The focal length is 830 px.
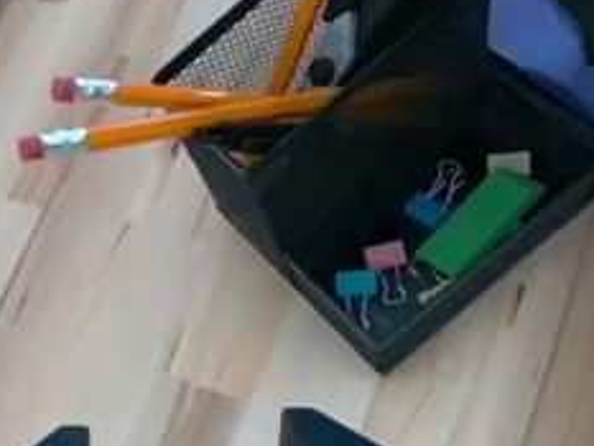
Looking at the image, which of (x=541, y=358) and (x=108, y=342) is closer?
(x=541, y=358)

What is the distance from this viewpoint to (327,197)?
309 mm

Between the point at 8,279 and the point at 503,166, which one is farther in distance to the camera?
the point at 8,279

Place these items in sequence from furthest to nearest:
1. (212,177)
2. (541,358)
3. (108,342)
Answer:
(108,342) → (541,358) → (212,177)

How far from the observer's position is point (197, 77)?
0.289 metres

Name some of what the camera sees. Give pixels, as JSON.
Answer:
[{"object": "black mesh organizer", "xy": [414, 174]}]

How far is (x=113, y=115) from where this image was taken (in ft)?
1.334

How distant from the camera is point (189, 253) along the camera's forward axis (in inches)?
14.39

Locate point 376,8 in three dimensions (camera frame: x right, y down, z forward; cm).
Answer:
(2.4, -7.1, 29.5)

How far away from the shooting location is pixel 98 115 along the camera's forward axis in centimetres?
40.8

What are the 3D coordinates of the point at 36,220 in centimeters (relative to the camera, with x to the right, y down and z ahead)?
(-12.5, -0.2, 38.7)

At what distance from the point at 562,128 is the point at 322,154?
90 mm

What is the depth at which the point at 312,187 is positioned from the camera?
29.7 cm

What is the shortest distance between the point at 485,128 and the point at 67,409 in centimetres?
20.4

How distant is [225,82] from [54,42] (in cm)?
18.5

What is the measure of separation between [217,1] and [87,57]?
7.2cm

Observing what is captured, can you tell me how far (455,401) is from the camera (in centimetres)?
32.0

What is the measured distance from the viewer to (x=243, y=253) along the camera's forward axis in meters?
0.361
